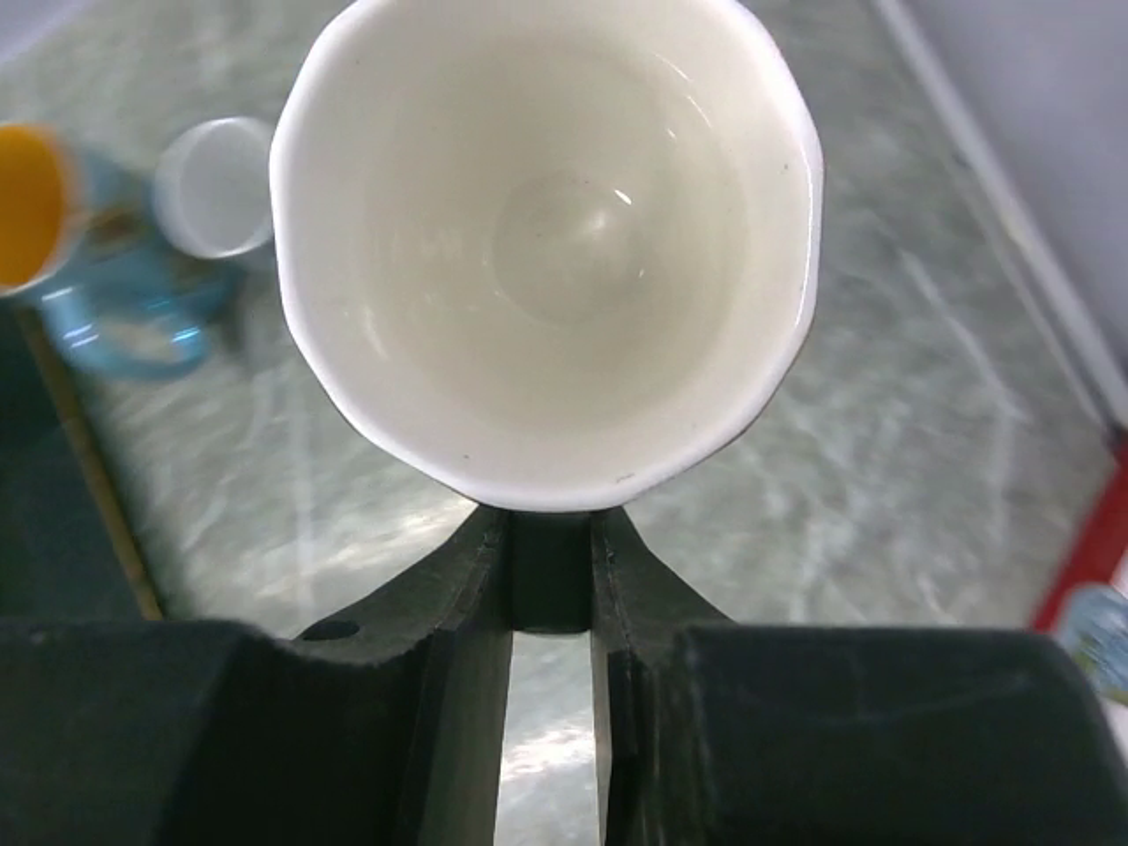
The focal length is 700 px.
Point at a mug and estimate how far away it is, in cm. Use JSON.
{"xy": [89, 259], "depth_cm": 33.1}
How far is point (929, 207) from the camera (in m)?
0.356
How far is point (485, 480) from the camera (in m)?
0.108
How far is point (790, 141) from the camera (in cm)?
9.4
